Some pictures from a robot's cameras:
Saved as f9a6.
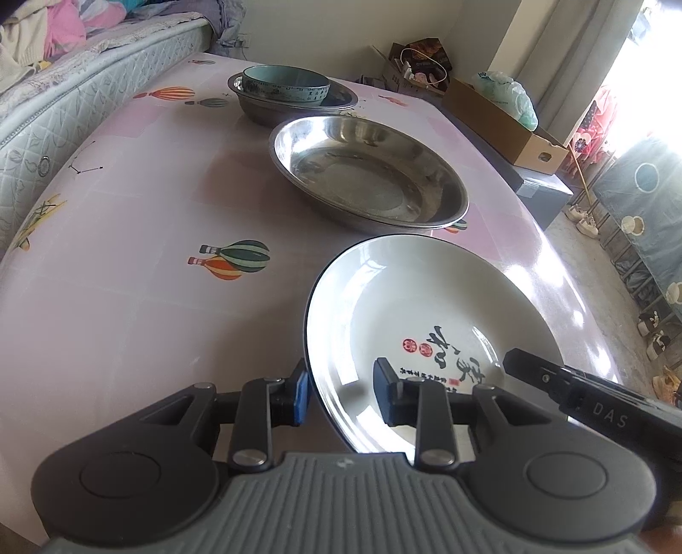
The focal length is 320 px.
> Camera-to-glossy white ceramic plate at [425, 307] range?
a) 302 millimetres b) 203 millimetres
b
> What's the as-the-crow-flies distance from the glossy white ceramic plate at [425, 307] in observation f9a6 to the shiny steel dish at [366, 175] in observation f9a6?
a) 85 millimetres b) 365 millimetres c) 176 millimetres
c
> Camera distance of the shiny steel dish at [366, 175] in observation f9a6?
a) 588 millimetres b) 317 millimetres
b
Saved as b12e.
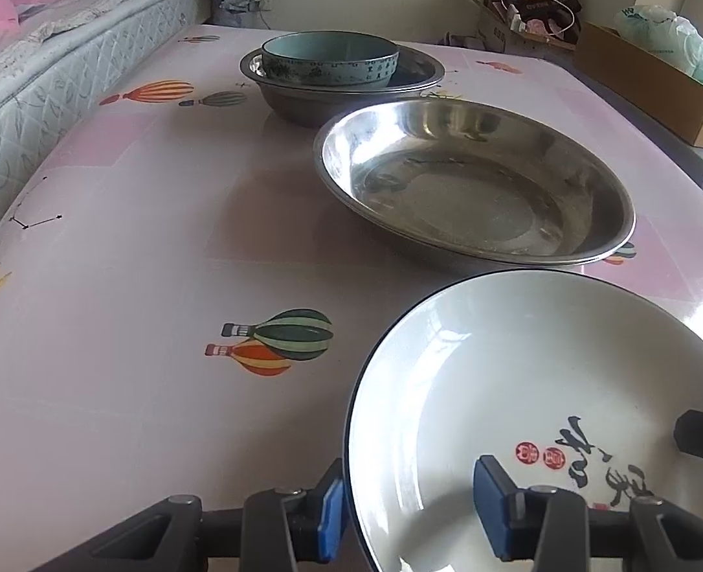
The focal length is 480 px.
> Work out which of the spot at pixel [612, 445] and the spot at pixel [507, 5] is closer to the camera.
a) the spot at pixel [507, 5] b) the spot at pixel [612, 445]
b
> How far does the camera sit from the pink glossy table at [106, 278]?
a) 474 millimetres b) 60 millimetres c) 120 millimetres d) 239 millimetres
d
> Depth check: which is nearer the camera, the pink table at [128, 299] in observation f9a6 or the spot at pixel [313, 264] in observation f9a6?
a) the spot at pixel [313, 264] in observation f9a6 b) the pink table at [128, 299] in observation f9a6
b
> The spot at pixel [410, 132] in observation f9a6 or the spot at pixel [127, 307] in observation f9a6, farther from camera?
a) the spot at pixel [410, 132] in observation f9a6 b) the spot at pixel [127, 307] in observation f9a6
a
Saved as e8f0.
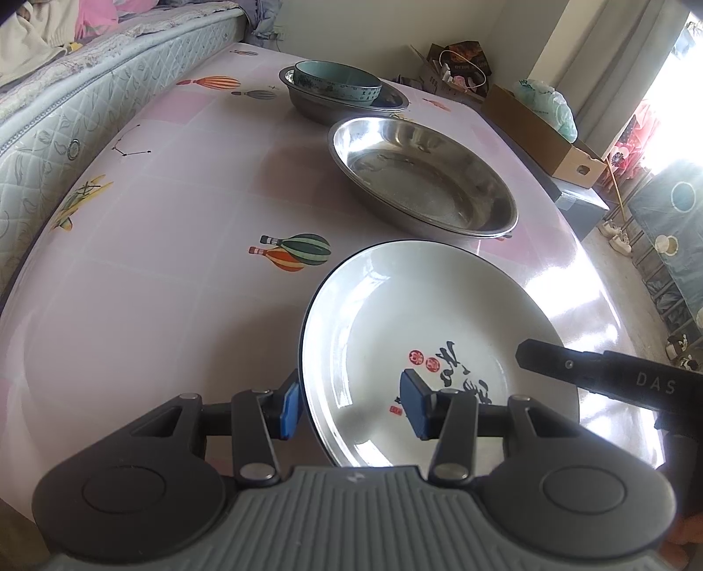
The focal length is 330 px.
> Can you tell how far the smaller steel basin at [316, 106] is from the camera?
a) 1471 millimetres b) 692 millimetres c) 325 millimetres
c
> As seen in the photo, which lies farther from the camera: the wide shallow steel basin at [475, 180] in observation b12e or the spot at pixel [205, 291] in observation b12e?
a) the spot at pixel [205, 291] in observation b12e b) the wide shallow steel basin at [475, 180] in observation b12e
b
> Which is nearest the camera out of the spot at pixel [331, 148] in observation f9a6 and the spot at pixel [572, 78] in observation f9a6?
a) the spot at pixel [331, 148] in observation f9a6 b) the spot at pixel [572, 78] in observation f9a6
a
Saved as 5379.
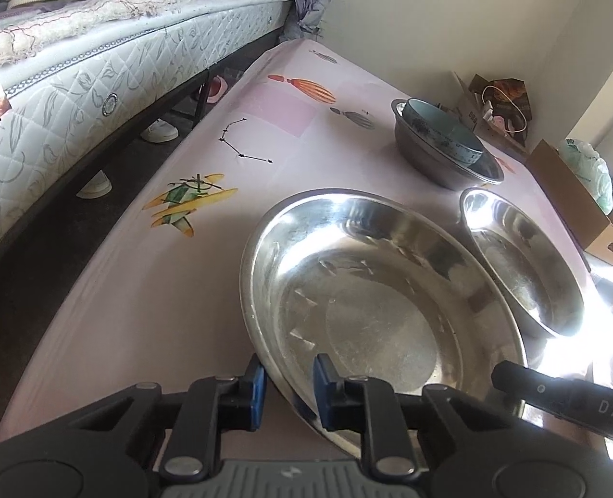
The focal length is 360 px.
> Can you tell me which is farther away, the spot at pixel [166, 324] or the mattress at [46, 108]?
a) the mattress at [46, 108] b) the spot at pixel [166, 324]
a
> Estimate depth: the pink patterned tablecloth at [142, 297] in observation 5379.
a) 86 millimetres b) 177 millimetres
b
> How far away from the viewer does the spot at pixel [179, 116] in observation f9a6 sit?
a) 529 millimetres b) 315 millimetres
b
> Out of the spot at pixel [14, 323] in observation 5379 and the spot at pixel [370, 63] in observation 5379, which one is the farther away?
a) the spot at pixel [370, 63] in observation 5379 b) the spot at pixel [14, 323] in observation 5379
a
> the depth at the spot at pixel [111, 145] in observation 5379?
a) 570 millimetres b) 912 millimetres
a
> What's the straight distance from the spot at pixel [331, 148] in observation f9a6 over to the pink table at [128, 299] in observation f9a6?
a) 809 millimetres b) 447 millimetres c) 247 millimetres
c
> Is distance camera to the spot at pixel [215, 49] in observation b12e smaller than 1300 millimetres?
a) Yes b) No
a
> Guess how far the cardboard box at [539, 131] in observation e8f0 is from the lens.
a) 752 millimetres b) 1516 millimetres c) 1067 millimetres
a
